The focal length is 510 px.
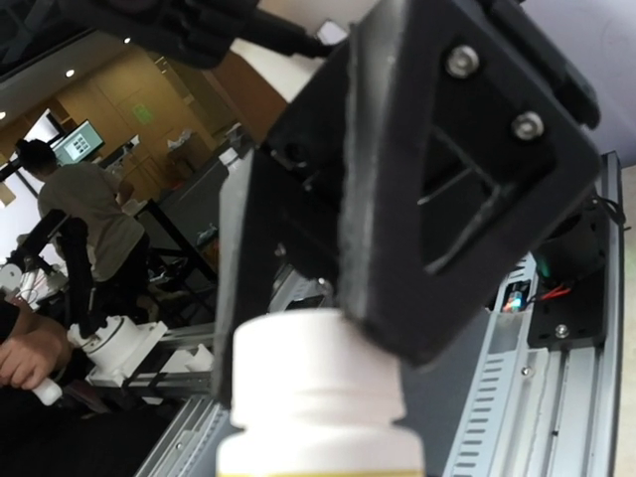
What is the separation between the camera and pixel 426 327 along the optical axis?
0.077 meters

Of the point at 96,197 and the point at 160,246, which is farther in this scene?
the point at 160,246

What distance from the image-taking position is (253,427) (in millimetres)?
71

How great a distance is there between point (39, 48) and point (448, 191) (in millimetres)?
5014

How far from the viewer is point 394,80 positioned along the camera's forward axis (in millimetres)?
86

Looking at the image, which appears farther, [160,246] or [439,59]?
[160,246]

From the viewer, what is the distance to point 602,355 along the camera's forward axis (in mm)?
378

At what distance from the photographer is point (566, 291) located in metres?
0.443

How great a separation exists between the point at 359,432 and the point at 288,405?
1.1 centimetres

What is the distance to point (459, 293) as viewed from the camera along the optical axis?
0.082 meters

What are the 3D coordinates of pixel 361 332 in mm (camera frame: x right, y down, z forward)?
(7, 14, 75)

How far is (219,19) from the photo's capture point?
0.136 metres

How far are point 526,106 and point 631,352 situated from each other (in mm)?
355

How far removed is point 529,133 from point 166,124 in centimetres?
467.6

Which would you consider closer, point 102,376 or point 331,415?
point 331,415

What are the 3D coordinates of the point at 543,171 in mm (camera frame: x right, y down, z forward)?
(49, -14, 102)

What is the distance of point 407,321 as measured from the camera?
7.5 centimetres

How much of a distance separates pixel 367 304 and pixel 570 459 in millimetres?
339

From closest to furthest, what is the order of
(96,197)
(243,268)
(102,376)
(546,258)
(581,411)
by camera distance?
(243,268) → (581,411) → (546,258) → (102,376) → (96,197)

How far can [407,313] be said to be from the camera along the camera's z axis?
0.076 m

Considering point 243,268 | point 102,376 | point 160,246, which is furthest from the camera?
point 160,246

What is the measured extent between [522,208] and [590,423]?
0.324 m

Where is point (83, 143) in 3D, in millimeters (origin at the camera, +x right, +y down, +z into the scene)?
(-1587, -661, 3306)
